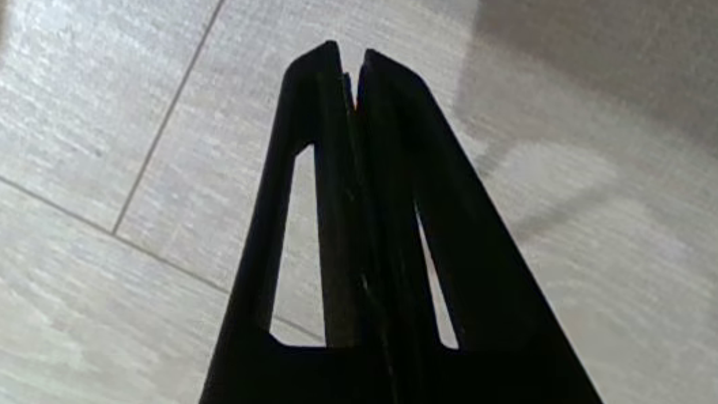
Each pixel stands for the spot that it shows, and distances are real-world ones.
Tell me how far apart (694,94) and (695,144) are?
0.053 ft

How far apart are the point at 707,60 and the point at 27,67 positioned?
0.704 ft

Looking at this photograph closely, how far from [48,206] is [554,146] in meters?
0.17

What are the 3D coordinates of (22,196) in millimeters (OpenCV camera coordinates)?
(-119, -2, 300)

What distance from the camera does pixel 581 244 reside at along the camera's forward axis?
0.29m

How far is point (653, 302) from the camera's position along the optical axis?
30.0 cm

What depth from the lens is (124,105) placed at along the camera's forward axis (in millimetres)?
284

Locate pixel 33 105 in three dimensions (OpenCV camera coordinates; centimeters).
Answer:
(-11.0, -3.3, 28.6)

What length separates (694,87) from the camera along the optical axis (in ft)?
0.89

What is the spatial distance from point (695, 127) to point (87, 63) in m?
0.19

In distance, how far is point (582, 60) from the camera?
26.9cm

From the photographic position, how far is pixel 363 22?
26.9cm

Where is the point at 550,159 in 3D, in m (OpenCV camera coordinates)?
(0.060, -0.014, 0.282)

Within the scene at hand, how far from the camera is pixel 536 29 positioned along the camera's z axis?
266 millimetres

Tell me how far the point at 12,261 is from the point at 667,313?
22.6cm

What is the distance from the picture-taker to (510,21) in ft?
0.87

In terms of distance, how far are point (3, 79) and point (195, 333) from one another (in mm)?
112

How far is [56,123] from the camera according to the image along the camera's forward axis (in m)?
0.29
